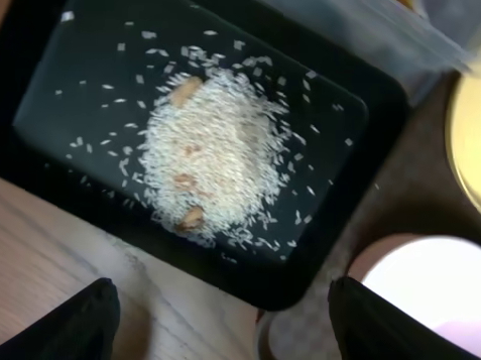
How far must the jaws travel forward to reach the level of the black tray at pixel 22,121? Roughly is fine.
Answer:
About 0.18 meters
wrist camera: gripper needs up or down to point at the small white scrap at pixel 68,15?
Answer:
Up
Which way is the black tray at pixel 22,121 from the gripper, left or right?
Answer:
Left
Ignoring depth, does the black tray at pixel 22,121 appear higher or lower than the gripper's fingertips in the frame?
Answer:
Higher
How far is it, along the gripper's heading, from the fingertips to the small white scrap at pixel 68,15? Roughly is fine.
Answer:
About 0.21 meters
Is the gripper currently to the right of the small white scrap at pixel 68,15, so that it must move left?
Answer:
Yes
